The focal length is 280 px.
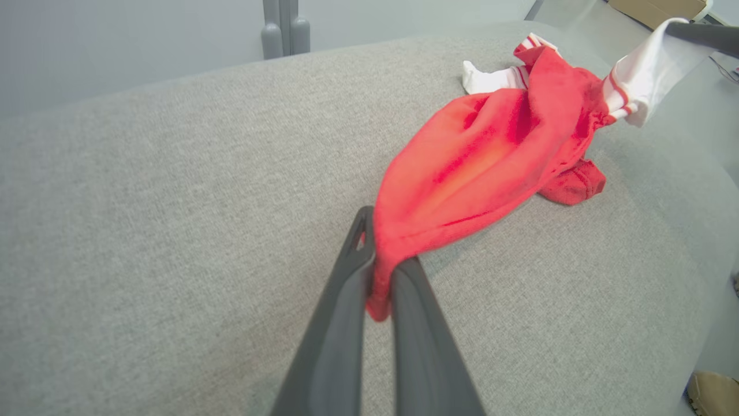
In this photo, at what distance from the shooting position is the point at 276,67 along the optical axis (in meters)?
0.304

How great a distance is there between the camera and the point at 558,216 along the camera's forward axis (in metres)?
0.256

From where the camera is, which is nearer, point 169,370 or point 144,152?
point 169,370

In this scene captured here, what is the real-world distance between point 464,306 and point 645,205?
0.889 ft

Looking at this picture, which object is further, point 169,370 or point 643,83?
point 643,83

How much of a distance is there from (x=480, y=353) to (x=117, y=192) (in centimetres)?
26.8

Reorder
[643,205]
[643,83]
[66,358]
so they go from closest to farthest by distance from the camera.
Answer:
[66,358], [643,83], [643,205]

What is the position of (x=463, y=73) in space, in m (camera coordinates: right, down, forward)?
(0.110, -0.146, 0.326)

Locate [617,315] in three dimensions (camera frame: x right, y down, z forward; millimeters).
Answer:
(207, 97, 226)

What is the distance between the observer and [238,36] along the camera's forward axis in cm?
52.6

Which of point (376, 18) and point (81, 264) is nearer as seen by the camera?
point (81, 264)

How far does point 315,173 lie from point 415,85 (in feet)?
0.562

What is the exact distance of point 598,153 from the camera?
323 millimetres

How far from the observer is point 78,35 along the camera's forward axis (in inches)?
15.04

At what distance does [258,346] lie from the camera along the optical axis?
15.8 centimetres

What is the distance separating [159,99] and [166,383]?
8.86 inches

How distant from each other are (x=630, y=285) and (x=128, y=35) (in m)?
0.718

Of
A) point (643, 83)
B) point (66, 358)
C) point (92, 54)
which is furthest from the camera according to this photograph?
point (92, 54)

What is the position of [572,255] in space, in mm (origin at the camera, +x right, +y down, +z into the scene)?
(175, 49, 240)

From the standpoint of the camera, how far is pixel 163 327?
15.3 centimetres

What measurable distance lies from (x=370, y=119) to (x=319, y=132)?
53mm

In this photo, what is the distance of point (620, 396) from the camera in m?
0.200

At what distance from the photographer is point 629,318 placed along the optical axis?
0.229m
